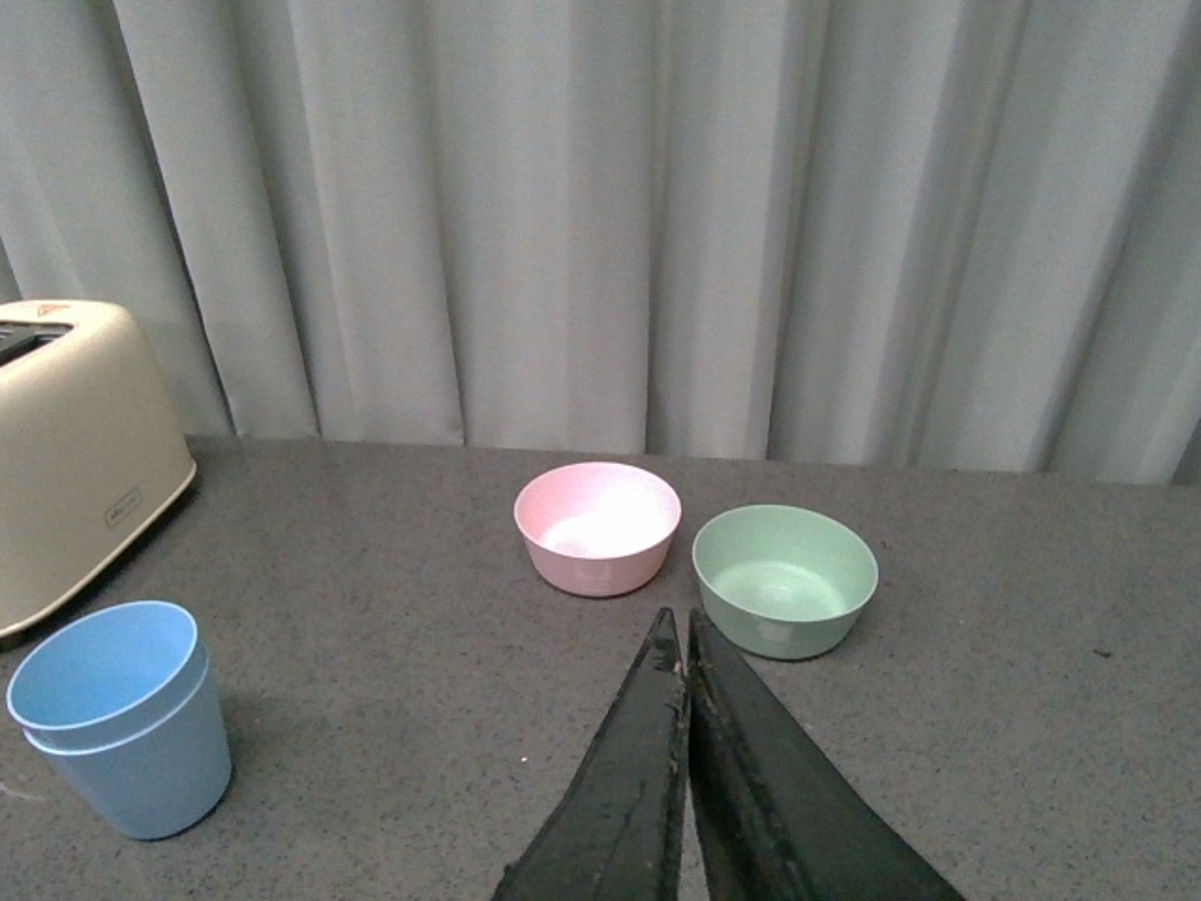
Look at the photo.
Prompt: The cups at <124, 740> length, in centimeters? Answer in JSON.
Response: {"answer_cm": 11.5}

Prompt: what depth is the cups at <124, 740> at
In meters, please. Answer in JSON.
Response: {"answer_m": 0.321}

